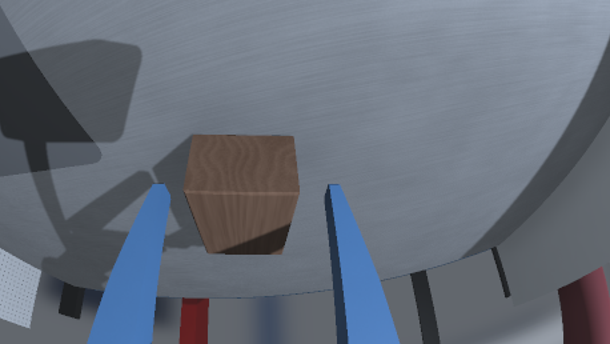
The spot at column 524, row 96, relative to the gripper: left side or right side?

right

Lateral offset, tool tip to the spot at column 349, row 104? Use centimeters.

right 4.7

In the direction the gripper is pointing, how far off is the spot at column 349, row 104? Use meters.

0.021

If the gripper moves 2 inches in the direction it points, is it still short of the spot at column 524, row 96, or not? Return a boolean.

false

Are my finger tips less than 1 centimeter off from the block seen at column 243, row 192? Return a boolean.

false

